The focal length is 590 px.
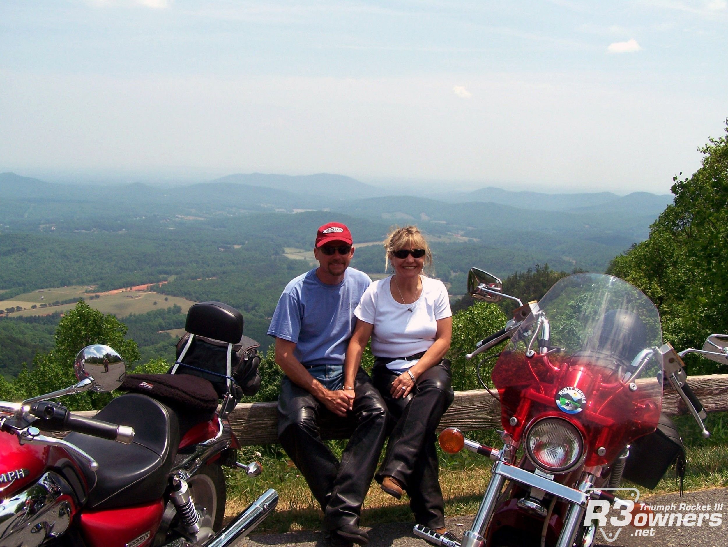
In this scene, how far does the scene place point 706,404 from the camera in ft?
12.7

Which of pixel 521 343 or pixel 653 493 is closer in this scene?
pixel 521 343

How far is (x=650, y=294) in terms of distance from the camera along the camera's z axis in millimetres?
23000

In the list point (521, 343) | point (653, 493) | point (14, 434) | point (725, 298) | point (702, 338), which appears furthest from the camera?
point (702, 338)

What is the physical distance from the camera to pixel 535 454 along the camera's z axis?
80.7 inches

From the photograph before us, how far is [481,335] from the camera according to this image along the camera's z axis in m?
14.0

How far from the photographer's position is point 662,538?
296cm

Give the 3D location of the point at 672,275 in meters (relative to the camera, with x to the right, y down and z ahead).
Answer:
(11.99, 0.10, 23.03)

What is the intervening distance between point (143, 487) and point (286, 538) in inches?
44.5

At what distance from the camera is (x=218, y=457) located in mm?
2887

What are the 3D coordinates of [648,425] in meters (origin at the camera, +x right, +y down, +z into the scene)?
(1.04, 0.56, 2.17)

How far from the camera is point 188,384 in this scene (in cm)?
264

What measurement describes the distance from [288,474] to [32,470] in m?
2.14

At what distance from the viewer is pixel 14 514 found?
1764mm

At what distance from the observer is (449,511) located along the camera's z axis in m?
3.38

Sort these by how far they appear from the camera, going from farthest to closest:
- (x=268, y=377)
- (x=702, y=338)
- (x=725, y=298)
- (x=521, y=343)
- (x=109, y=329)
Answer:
(x=109, y=329)
(x=268, y=377)
(x=702, y=338)
(x=725, y=298)
(x=521, y=343)

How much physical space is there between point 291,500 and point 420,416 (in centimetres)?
98

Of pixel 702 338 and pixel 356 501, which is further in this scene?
pixel 702 338

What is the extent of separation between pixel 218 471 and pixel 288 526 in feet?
1.88

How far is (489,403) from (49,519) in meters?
2.44

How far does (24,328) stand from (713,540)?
88.6 metres

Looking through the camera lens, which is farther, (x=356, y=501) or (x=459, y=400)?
(x=459, y=400)

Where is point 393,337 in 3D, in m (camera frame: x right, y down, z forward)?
(0.17, 0.38, 3.54)
